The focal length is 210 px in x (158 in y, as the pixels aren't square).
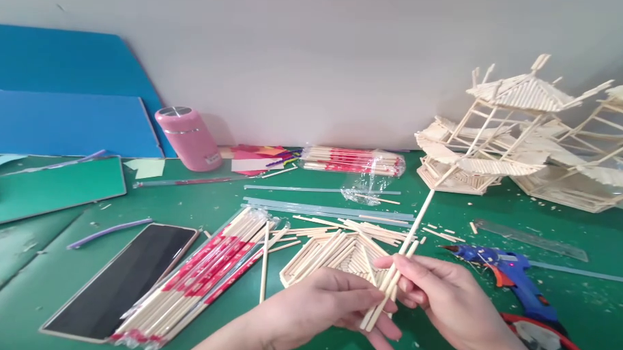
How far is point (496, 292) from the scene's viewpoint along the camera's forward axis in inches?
9.99

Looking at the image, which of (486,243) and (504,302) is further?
(486,243)

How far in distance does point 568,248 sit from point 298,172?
49.3 centimetres

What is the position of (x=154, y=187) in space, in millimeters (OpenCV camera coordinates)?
(-281, 32, 399)

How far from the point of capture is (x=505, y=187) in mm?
448

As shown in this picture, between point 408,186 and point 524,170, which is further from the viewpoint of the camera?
point 408,186

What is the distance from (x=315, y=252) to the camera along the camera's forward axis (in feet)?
0.93

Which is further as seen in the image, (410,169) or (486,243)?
(410,169)

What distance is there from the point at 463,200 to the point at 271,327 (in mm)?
434

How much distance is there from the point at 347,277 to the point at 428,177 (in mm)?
372

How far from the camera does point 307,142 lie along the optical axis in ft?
1.70

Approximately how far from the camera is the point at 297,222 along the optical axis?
0.34 meters

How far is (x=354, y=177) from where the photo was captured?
16.57 inches

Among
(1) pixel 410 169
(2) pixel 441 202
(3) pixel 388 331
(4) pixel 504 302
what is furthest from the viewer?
(1) pixel 410 169

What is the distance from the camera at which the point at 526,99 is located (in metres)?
0.29

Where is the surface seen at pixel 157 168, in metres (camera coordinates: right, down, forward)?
(-0.307, -0.016, 0.449)

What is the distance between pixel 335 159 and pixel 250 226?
25.6 centimetres

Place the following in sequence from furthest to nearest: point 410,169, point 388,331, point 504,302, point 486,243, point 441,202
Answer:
point 410,169, point 441,202, point 486,243, point 504,302, point 388,331

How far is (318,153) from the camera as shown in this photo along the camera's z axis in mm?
481

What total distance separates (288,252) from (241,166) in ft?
0.84

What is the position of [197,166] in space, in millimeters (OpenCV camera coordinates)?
(-216, -18, 424)

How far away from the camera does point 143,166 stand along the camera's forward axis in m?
0.45

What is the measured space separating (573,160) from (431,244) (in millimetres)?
303
